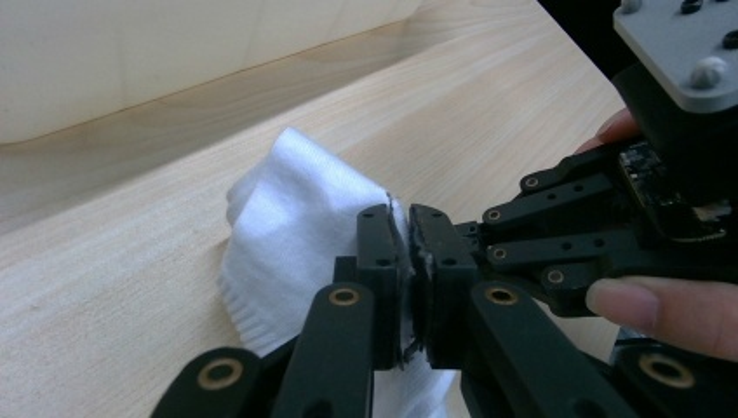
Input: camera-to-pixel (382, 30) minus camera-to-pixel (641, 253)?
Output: Roughly 14.5cm.
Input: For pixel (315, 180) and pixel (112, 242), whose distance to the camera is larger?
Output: Pixel (112, 242).
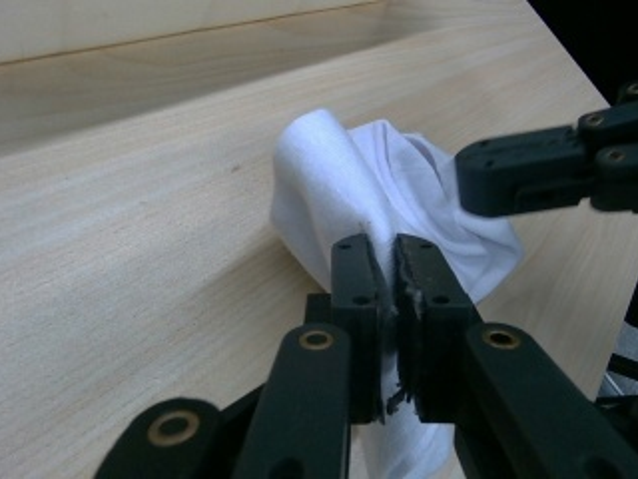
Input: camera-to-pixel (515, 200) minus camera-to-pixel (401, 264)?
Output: Roughly 4.6cm.
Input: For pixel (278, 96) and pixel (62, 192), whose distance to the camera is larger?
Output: Pixel (278, 96).
